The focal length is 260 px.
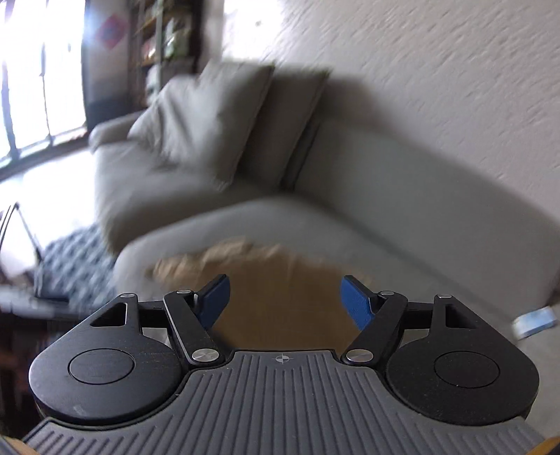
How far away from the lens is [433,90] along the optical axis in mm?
603

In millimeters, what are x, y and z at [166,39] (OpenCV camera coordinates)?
(-879, -1389, 1463)

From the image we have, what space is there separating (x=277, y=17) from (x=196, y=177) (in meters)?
0.816

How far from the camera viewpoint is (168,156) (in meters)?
0.997

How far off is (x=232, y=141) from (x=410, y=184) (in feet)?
1.855

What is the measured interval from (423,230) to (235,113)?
0.681m

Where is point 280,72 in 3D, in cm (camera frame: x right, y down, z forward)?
(-1.0, -54.0, 83.0)

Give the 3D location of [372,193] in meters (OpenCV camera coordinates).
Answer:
(0.261, -0.085, 0.723)

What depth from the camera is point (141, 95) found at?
2.145 meters

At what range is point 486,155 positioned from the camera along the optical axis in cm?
54.8

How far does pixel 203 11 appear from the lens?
1.302m

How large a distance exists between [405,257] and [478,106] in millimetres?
478

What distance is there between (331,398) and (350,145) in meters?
0.806

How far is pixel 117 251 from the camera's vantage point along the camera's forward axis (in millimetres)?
624

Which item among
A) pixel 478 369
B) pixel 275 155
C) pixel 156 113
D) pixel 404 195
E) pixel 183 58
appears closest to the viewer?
pixel 478 369

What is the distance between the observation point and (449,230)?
571 mm

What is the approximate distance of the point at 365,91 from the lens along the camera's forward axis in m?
0.775

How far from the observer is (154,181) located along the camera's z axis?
0.806 m

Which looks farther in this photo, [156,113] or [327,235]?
[156,113]

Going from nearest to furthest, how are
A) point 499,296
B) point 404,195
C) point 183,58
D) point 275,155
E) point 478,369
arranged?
point 478,369, point 499,296, point 404,195, point 275,155, point 183,58

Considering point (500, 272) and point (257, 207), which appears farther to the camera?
point (257, 207)

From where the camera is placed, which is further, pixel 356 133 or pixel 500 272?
pixel 356 133

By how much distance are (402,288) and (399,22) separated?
0.779 meters
